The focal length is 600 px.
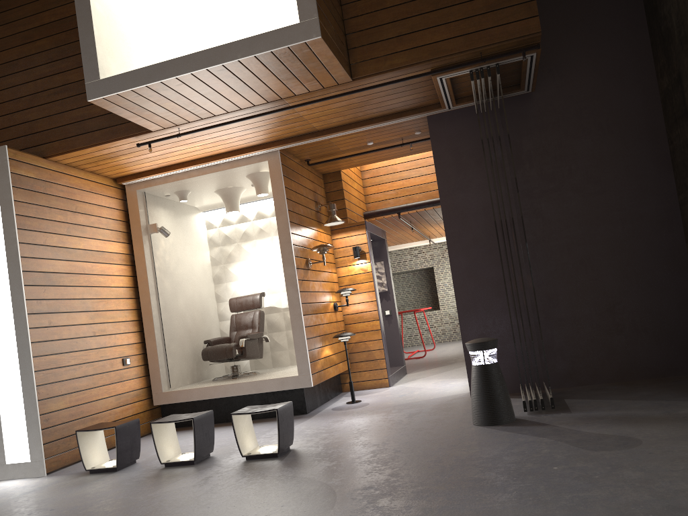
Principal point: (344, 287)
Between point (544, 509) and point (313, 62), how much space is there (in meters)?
3.61

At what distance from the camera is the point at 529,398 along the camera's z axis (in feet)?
16.4

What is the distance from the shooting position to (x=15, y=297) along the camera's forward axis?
5510mm

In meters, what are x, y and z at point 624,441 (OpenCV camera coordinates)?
(1.77, 0.97, 3.75)

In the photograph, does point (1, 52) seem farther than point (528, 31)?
Yes

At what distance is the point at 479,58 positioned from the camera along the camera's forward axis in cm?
509

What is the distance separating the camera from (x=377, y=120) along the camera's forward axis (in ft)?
20.6

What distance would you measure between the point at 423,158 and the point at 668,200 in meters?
4.27

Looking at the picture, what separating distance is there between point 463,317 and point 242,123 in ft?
9.86

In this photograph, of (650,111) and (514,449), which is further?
(650,111)

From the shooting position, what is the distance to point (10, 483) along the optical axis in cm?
532

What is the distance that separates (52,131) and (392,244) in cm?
857

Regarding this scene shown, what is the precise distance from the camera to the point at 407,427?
520cm

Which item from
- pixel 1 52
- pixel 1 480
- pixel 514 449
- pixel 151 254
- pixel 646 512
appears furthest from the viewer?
pixel 151 254

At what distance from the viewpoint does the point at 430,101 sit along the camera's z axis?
6024mm

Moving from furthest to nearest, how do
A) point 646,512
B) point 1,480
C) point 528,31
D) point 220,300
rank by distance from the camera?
point 220,300
point 1,480
point 528,31
point 646,512

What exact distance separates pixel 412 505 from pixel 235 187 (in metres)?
5.52

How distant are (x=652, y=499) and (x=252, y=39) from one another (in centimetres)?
391

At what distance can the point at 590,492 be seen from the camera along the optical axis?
9.66 ft

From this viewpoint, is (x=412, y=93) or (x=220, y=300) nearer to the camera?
(x=412, y=93)

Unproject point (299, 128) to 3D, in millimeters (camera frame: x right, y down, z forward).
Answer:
(-470, -1673, 6259)

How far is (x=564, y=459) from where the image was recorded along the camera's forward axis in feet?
11.7

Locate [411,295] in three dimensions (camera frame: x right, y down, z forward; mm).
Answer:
(1911, 213, 16844)
